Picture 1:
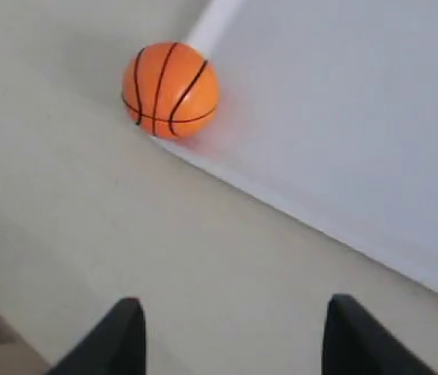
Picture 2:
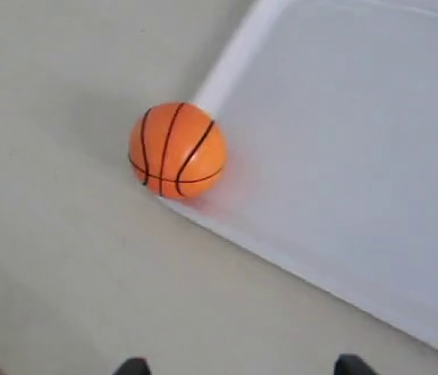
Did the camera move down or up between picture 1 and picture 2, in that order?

up

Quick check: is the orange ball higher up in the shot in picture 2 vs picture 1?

no

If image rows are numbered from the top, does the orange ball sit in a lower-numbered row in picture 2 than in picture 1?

no

